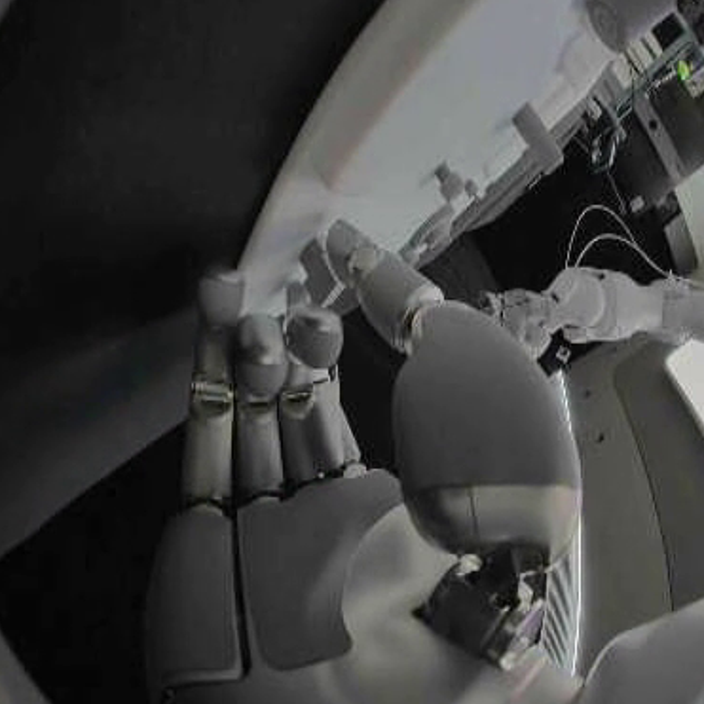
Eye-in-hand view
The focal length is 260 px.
Which of the spot at 173,399 or the spot at 279,211 is the shorter distance from the camera? -> the spot at 279,211
i need the depth for the spot at 295,82
[cm] -> roughly 5.8 cm
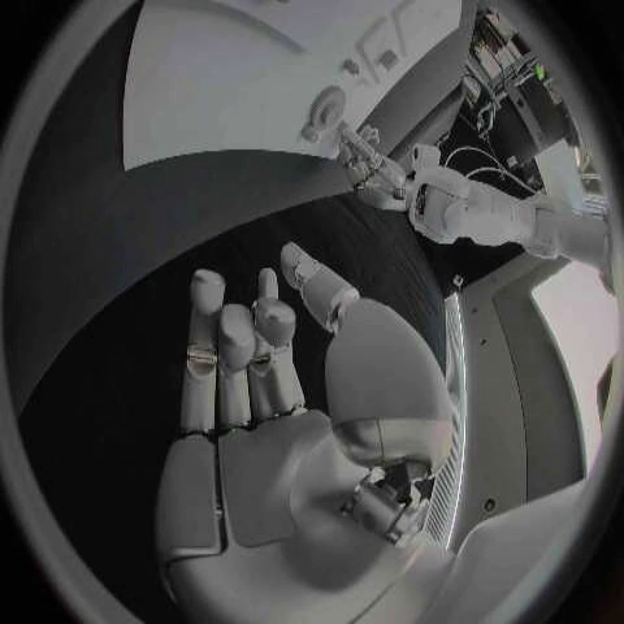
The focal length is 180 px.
Which of the spot at 220,155 or the spot at 373,269 is the shorter distance from the camera? -> the spot at 220,155
i need the depth for the spot at 204,152
[cm] -> roughly 14.0 cm
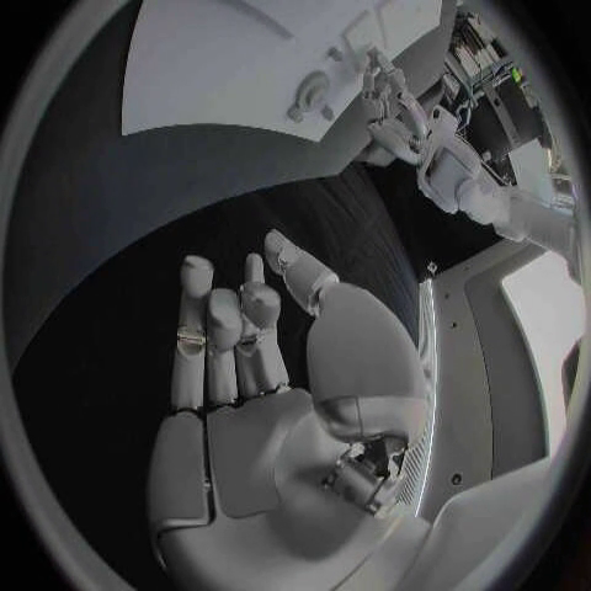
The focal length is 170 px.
Which of the spot at 362,225 or the spot at 286,148 is the shorter distance from the camera? -> the spot at 286,148
i need the depth for the spot at 392,200
[cm] -> roughly 245.9 cm
